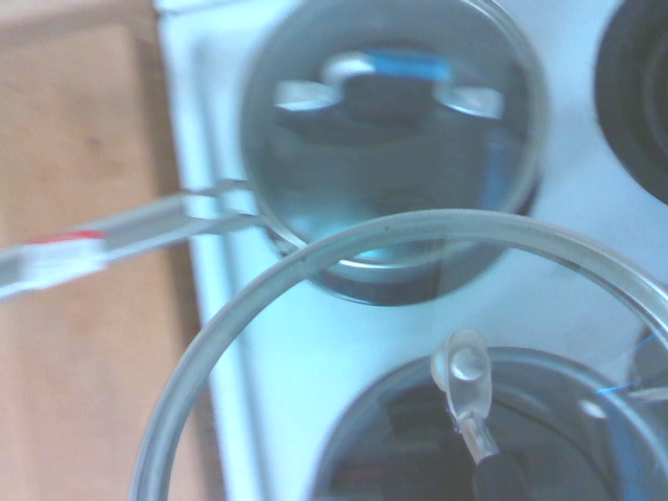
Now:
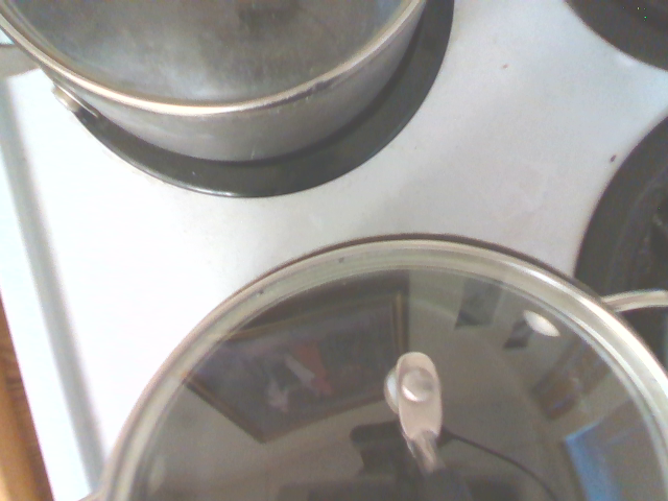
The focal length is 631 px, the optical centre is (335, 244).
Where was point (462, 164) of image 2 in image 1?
[546, 287]
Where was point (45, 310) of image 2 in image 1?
[241, 377]
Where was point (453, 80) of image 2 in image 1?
[540, 226]
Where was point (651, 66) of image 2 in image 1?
out of view
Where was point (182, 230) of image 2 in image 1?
[336, 325]
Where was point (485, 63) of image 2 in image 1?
[565, 214]
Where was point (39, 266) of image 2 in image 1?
[239, 346]
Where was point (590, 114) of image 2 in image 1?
[647, 254]
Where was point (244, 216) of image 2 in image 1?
[381, 318]
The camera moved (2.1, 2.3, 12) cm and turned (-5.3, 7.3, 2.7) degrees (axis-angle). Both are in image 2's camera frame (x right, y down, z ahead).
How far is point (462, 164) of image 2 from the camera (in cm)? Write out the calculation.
Same point in image 1: (546, 287)
Lens distortion: small
Corrected for the turn = (546, 287) rotated by (5.3, -7.3, -2.7) degrees = (460, 220)
Disparity in y = 220 − 164 = 56 px
Pixels from centre = 220 − 244 = -24 px
Depth = (focal length × move down − pixels from centre × move ahead) ÷ disparity = (631 × 2.3 − (-24) × 12) ÷ 56 = (1451.3 − (-288)) ÷ 56 = 1739.3 ÷ 56 = 31.1 cm
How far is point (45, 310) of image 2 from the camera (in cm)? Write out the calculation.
Same point in image 1: (241, 377)
Lens distortion: small
Corrected for the turn = (241, 377) rotated by (5.3, -7.3, -2.7) degrees = (164, 326)
Disparity in x = 164 − 45 = 119 px
Pixels from centre = 164 − 335 = -171 px
Depth = (focal length × move right − pixels from centre × move ahead) ÷ disparity = (631 × 2.1 − (-171) × 12) ÷ 119 = (1325.1 − (-2052)) ÷ 119 = 3377.1 ÷ 119 = 28.4 cm
